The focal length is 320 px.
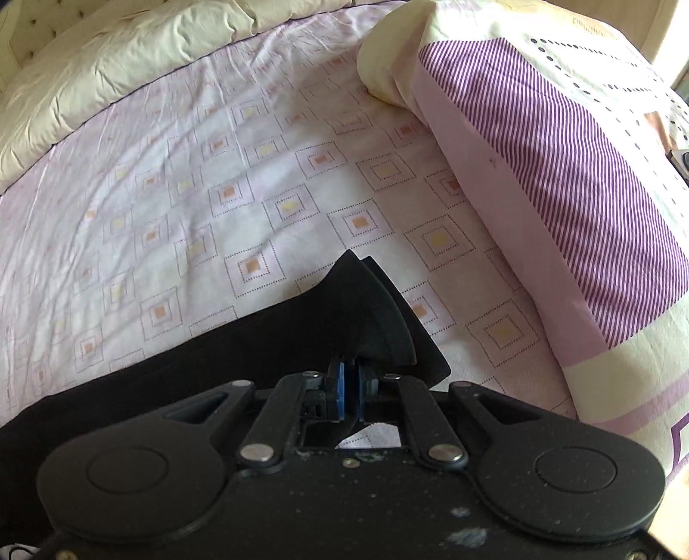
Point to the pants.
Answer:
(370,310)

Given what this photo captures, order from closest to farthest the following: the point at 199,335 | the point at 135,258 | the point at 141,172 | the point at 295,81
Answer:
the point at 199,335 < the point at 135,258 < the point at 141,172 < the point at 295,81

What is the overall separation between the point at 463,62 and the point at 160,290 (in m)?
0.332

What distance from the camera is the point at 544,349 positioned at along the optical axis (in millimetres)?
199

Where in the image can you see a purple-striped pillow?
(560,163)

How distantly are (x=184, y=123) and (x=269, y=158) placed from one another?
0.162m

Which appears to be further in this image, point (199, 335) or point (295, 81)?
point (295, 81)

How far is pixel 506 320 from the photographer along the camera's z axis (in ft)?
0.694

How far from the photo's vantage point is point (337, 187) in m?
0.268

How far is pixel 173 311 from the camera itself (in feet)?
0.763

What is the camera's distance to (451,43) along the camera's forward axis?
22.4cm

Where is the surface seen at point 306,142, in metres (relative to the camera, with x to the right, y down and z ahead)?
(-0.046, -0.143, 0.296)

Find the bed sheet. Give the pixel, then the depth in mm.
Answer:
[193, 181], 287 mm

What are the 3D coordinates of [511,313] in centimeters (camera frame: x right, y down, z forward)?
(11.6, 2.1, 21.3)

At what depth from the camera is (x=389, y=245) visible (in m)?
0.242

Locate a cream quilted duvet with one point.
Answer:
(107, 73)

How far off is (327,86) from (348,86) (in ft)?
0.084

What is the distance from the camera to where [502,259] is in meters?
0.231

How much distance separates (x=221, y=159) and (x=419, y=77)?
21.3cm

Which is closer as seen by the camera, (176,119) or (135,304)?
(135,304)

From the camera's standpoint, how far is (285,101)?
1.087 ft
